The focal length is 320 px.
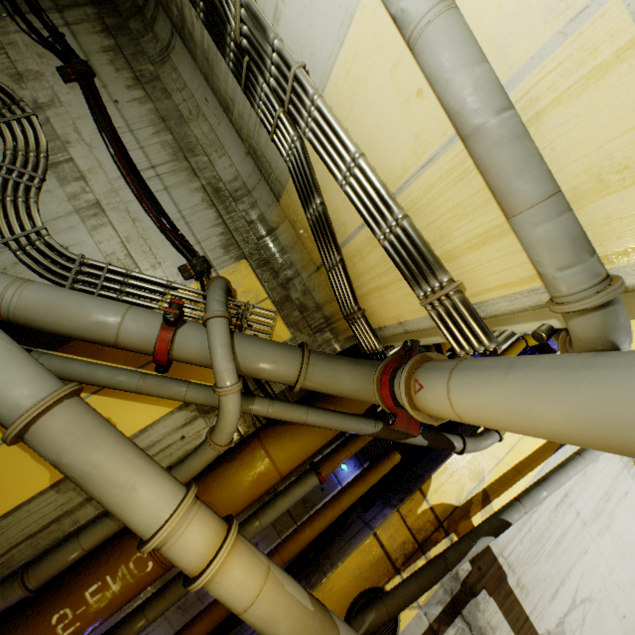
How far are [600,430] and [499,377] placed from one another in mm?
571

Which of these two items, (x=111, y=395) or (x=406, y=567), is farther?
(x=406, y=567)

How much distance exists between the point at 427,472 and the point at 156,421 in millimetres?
4064

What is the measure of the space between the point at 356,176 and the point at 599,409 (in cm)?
218

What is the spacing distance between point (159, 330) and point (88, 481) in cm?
143

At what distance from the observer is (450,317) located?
2557 mm

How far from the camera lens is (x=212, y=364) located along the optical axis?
3393 millimetres

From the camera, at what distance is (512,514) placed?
15.4ft

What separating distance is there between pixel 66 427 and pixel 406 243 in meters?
3.17

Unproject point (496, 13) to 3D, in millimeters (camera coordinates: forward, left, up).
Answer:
(1477, -833, 1414)

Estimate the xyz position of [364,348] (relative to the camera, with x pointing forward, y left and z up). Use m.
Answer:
(4.21, -0.63, -0.41)

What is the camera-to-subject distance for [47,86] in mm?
4102

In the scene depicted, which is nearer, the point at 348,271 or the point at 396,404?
the point at 396,404

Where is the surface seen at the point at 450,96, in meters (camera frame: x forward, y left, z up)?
(1.55, -0.65, 1.08)

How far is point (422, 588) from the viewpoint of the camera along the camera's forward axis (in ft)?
13.6

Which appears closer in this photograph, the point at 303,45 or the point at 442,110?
the point at 442,110

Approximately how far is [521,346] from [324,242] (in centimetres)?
465

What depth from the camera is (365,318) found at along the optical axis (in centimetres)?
389

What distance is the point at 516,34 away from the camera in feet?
4.77

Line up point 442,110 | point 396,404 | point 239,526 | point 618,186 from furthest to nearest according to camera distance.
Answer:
point 239,526
point 396,404
point 442,110
point 618,186

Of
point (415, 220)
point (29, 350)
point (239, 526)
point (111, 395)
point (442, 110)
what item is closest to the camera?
point (442, 110)

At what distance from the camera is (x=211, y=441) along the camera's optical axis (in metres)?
3.60

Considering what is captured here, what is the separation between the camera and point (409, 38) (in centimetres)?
158
